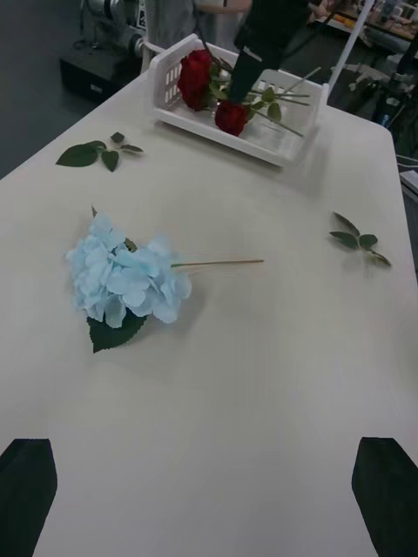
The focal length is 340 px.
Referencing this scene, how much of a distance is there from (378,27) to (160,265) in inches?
122.31

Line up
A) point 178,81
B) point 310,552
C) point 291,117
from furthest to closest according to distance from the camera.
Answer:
point 291,117, point 178,81, point 310,552

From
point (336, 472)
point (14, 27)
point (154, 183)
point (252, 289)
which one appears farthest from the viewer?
point (14, 27)

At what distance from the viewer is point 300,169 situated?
2.536 ft

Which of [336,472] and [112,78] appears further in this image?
[112,78]

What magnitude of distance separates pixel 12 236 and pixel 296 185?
54.2 cm

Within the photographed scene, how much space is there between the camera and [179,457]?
35.3 cm

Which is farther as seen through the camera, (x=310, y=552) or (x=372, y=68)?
(x=372, y=68)

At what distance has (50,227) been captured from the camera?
0.505m

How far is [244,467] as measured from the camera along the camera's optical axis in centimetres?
36.0

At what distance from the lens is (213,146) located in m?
0.749

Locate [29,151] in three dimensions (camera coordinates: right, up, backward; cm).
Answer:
(-93.1, 66.6, -177.2)

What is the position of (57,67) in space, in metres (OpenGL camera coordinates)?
(-1.049, 1.492, -2.378)

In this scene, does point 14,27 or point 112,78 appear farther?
point 14,27

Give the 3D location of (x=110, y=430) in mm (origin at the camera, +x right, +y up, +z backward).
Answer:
(-101, -158, -354)

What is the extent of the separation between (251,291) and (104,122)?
492mm

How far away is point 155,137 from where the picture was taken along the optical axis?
722 mm

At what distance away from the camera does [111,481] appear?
1.070 feet

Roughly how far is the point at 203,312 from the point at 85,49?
2.559m

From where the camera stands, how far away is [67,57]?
2.150 m

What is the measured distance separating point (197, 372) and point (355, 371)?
22.2 centimetres

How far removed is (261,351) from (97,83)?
89.96 inches

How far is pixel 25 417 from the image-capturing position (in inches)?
13.54
